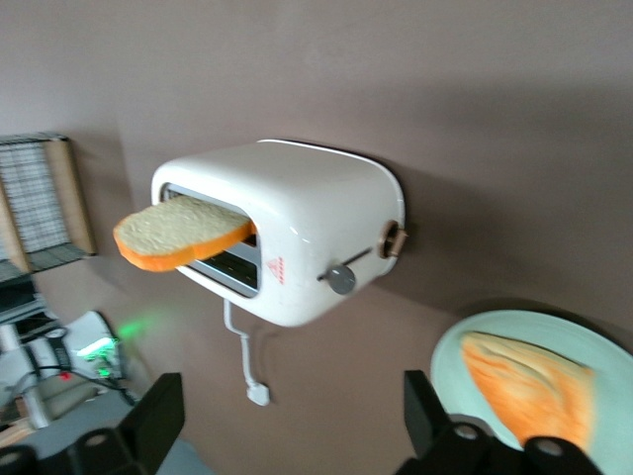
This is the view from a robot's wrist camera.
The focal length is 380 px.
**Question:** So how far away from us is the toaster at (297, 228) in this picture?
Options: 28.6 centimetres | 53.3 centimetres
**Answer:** 28.6 centimetres

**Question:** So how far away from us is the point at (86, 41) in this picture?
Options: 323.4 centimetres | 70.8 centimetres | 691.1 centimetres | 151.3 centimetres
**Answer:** 70.8 centimetres

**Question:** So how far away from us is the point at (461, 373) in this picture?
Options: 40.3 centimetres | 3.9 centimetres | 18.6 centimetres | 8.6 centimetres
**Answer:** 40.3 centimetres

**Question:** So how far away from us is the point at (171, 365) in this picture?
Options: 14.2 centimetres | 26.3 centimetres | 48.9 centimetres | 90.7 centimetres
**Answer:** 90.7 centimetres

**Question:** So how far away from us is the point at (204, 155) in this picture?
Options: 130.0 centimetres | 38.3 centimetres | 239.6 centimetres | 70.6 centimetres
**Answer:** 38.3 centimetres

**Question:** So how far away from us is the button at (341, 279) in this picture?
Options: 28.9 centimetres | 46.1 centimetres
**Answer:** 28.9 centimetres

